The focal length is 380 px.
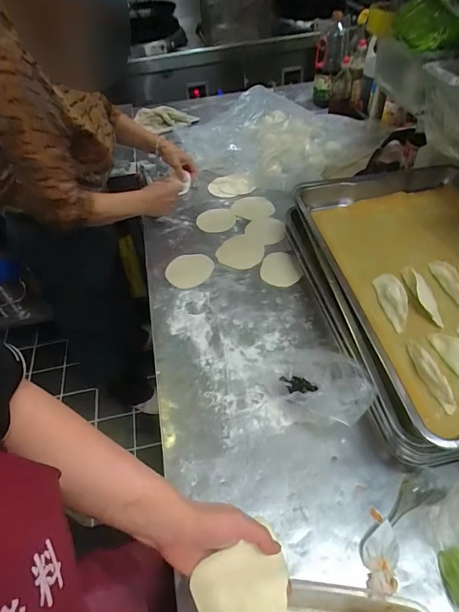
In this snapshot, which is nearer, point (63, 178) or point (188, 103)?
point (63, 178)

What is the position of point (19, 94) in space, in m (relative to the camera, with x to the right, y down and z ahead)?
(-0.356, -0.357, 0.646)

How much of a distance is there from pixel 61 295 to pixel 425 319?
4.217 feet

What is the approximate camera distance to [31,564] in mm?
210

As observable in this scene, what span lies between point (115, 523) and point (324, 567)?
29.7cm

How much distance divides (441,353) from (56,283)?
1.324m

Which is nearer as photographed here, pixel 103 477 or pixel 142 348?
pixel 103 477

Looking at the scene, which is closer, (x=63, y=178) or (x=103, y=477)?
(x=103, y=477)

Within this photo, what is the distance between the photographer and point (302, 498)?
0.561 m

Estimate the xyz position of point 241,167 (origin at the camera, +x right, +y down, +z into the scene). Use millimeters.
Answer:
(34, -393, 1082)

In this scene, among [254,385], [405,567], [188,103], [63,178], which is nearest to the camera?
[405,567]

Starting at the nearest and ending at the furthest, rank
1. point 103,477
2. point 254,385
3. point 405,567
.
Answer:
point 103,477, point 405,567, point 254,385

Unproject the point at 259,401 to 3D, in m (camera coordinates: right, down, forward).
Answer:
(0.052, 0.164, 0.657)

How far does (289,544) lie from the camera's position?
520mm

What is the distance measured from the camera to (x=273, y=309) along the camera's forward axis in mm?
792

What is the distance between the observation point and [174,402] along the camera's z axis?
26.20 inches

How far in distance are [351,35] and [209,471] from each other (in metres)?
1.560

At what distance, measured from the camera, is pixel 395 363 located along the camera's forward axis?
24.81 inches

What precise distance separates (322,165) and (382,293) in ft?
1.848

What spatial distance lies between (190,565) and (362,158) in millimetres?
1059

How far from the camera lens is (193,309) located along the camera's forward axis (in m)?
0.801

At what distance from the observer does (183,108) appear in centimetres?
155.4

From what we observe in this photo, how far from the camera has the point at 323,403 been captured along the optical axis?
1.851 feet
